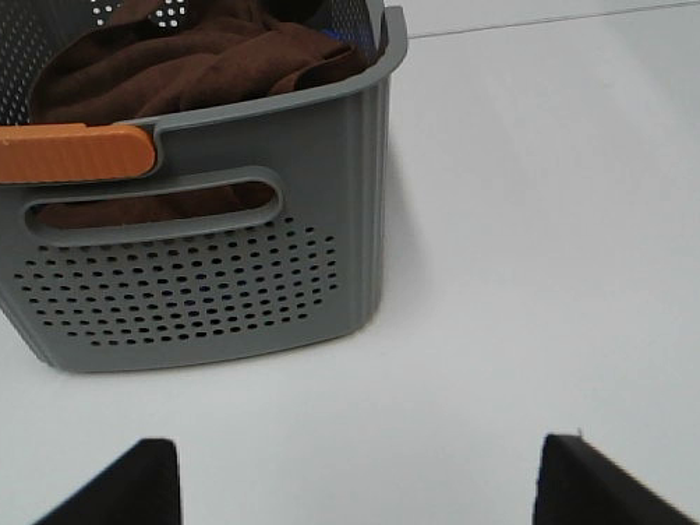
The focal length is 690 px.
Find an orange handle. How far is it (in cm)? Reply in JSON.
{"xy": [31, 150], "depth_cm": 29.0}
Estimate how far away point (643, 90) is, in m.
0.63
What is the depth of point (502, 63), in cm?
67.0
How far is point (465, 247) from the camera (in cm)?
50.8
